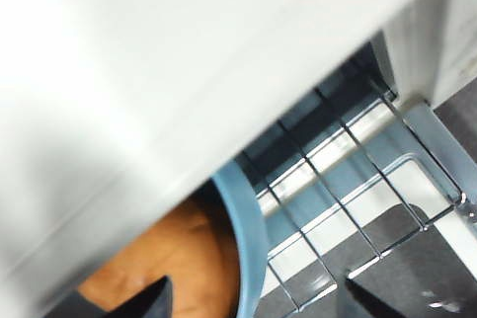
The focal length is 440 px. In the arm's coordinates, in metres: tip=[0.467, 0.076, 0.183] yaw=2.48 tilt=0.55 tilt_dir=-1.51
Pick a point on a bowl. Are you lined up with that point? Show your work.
Bowl: at (249, 253)
Where the gripper would land: (348, 253)
Gap right in the image ≈ -0.010 m
Gap up in the image ≈ 0.009 m
Image right, in the arm's axes = (cos(yaw), sin(yaw)) = (cos(2.48), sin(2.48)) = (-0.789, 0.614)
Image up, in the arm's axes = (-sin(yaw), cos(yaw)) = (-0.614, -0.789)
Move = gap right × image right + gap up × image up = -0.010 × (-0.789, 0.614) + 0.009 × (-0.614, -0.789) = (0.002, -0.013) m
Goal = tip + move = (0.467, 0.076) + (0.002, -0.013) = (0.469, 0.063) m
Distance to move = √(0.002² + (-0.013)²) = 0.013 m
Lined up (within 0.02 m)? 0.013 < 0.02, so yes
